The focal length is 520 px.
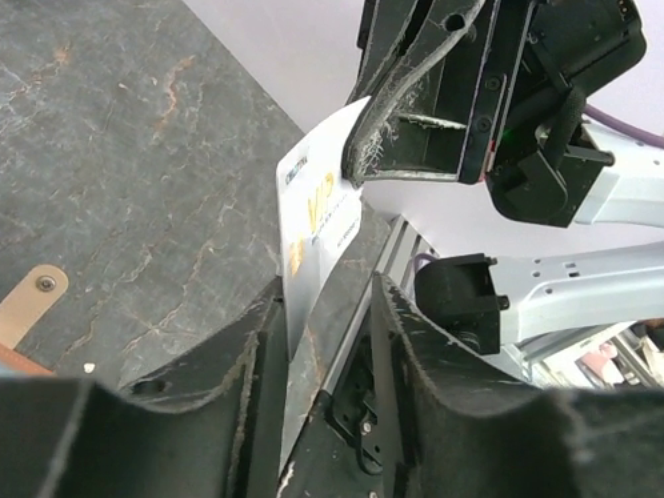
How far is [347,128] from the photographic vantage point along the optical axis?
0.17 m

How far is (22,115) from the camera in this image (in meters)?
0.39

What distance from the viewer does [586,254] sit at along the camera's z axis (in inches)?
17.47

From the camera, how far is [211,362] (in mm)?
87

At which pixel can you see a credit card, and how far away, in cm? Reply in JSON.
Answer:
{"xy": [319, 201], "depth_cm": 14.9}

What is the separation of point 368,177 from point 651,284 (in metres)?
0.34

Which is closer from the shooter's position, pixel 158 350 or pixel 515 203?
pixel 515 203

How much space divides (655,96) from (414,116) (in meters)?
0.58

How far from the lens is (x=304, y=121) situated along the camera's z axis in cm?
74.3

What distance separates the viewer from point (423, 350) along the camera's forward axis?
0.09m

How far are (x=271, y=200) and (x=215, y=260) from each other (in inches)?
5.27

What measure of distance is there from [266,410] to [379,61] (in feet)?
0.47

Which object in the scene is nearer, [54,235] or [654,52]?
[54,235]

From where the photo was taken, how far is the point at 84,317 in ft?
1.11

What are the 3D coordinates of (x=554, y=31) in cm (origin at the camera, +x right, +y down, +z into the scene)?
(11.7, -11.5, 26.7)

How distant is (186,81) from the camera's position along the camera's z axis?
1.885 feet

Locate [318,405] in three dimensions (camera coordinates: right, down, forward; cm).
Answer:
(-1.2, 13.2, 44.7)
